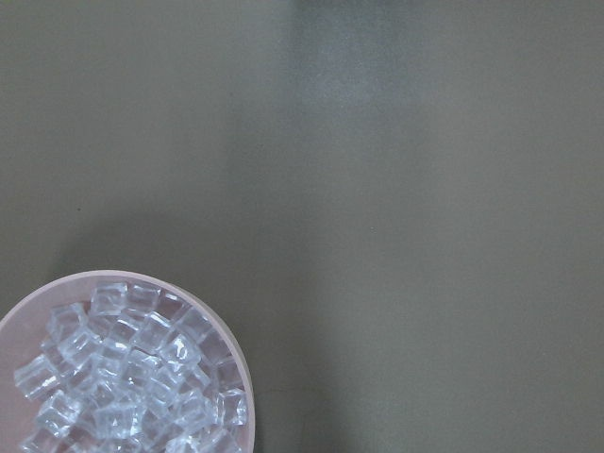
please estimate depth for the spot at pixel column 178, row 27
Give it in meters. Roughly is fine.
The camera is 0.40 m from the spot at pixel column 178, row 27.
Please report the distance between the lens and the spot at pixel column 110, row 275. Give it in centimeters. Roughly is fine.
Around 30 cm.
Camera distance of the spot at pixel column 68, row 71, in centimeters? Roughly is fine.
It's roughly 41 cm from the lens.
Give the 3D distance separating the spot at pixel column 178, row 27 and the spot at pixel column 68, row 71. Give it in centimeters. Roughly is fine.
I'd say 11 cm.
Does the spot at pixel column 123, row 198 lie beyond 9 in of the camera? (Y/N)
Y
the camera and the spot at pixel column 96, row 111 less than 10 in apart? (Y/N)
N
